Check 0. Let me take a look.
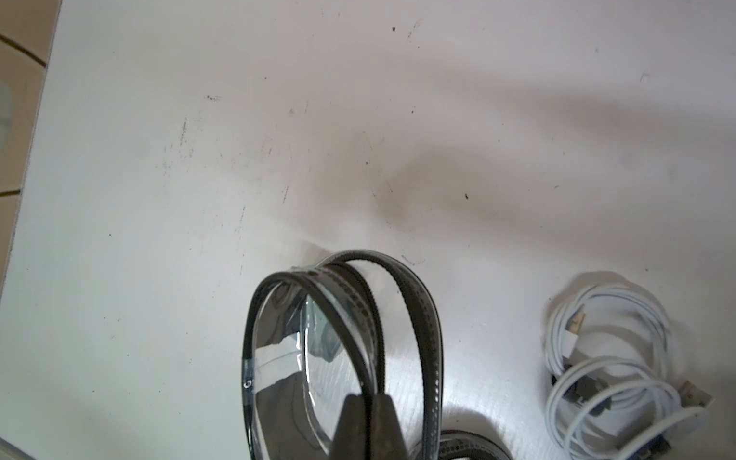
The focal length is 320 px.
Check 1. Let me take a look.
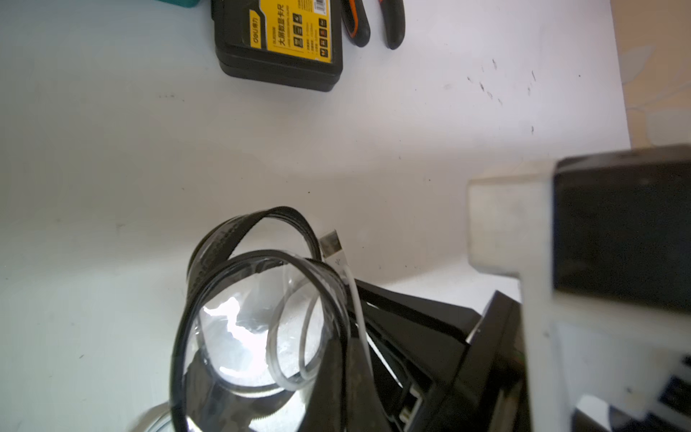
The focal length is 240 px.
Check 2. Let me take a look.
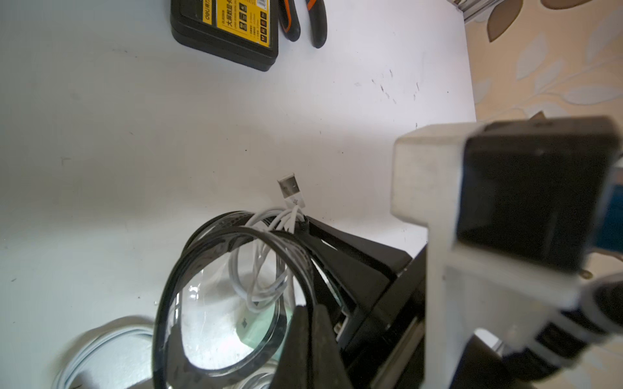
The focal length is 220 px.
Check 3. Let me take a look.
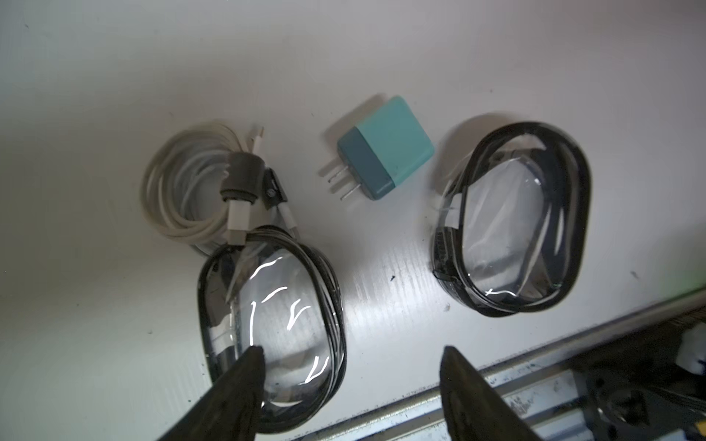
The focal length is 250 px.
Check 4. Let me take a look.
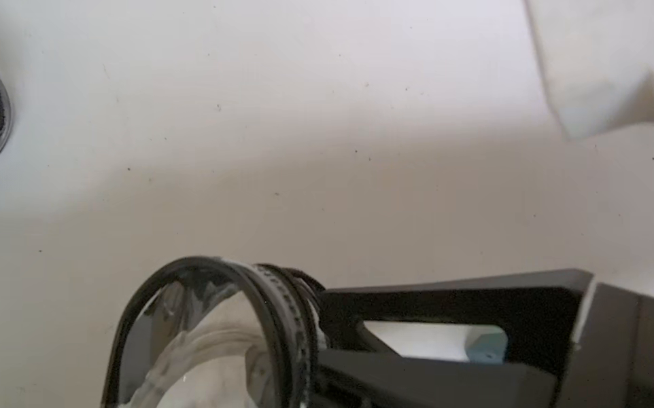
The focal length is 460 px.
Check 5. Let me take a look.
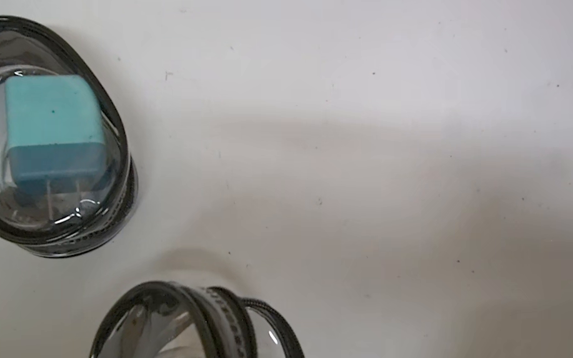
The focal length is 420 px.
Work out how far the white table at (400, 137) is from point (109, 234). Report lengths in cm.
17.0 centimetres
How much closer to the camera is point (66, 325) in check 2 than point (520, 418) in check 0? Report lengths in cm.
5.5 centimetres
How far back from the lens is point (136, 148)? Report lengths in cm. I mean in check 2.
16.4 centimetres
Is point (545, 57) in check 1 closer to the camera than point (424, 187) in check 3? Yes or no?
no
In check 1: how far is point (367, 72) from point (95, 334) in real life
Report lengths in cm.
26.1 centimetres
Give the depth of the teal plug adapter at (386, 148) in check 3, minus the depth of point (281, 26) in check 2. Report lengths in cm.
-9.8 centimetres
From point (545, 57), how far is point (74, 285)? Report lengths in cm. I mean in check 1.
51.3 centimetres
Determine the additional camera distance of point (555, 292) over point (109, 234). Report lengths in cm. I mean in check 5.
5.9 centimetres
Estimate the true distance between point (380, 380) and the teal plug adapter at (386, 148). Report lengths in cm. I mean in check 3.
14.8 centimetres
